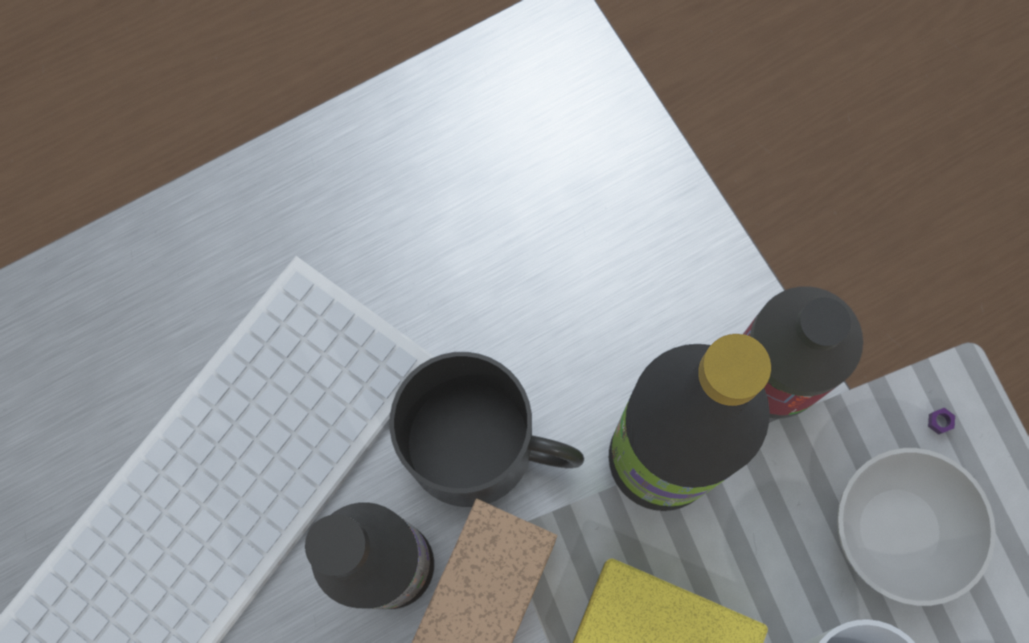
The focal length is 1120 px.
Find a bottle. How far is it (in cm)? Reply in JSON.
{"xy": [806, 346], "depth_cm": 68.5}
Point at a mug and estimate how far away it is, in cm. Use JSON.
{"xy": [469, 429], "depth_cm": 79.7}
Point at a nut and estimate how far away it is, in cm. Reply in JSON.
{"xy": [948, 418], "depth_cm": 79.3}
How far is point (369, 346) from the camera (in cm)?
80.0
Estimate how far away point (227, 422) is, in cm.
78.8
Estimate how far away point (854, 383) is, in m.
1.69
